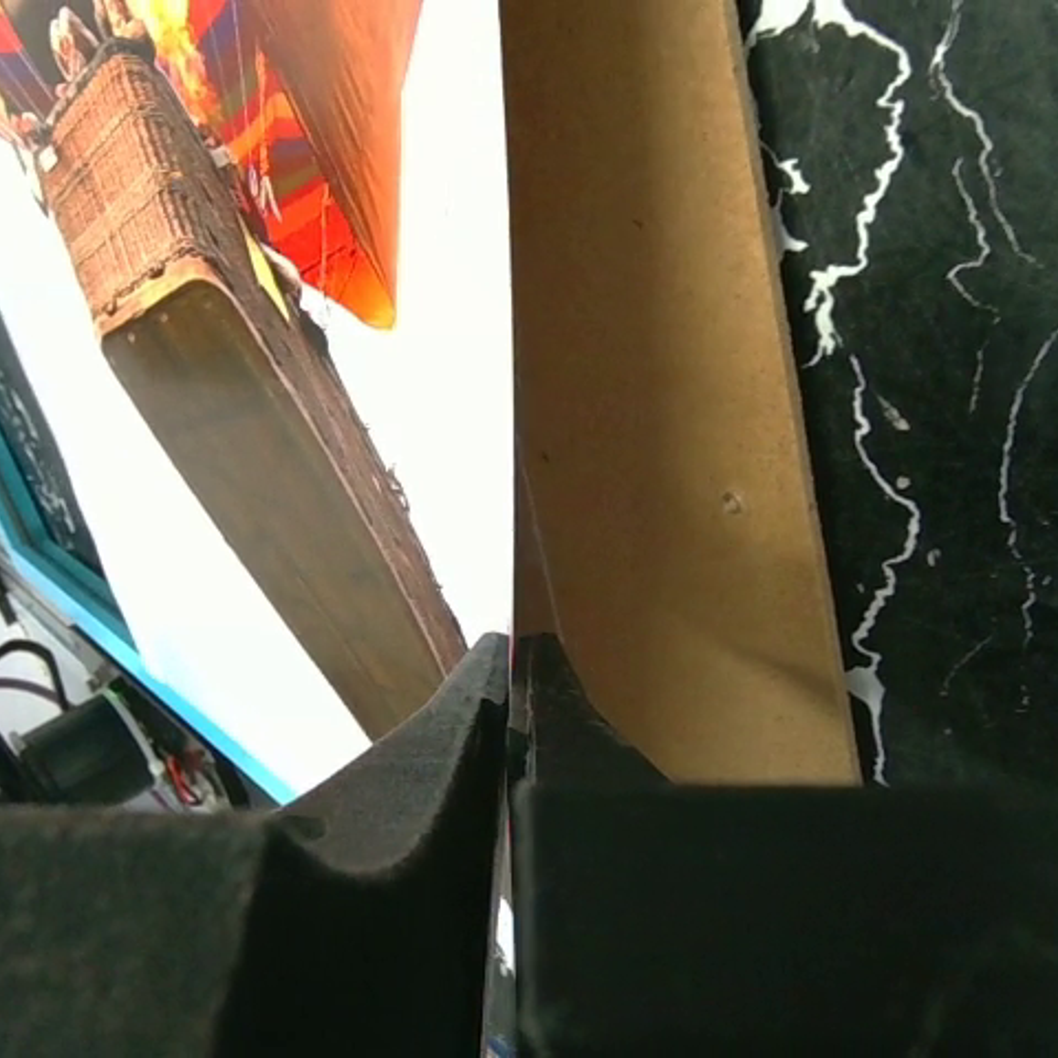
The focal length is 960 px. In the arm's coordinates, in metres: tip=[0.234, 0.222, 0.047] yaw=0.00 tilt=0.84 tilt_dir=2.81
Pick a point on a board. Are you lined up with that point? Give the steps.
Board: pixel (662, 397)
Spot straight below the gripper: (634, 572)
Offset right in the picture ~ 0.003 m
Offset up in the picture ~ 0.035 m
Picture right, in the arm's axes = (cos(yaw), sin(yaw)) = (cos(0.00), sin(0.00)) = (1.000, 0.000)
Picture up, in the arm's axes = (-sin(yaw), cos(yaw)) = (0.000, 1.000)
Move = offset right * picture right + offset up * picture up = 0.003 * (1.000, 0.000) + 0.035 * (0.000, 1.000) = (0.003, 0.035) m
Goal = tip + move = (0.234, 0.222) + (0.003, 0.035) = (0.237, 0.257) m
Distance to move = sqrt(0.003**2 + 0.035**2) = 0.035 m
Lined up (within 0.02 m)? 0.035 >= 0.02, so no
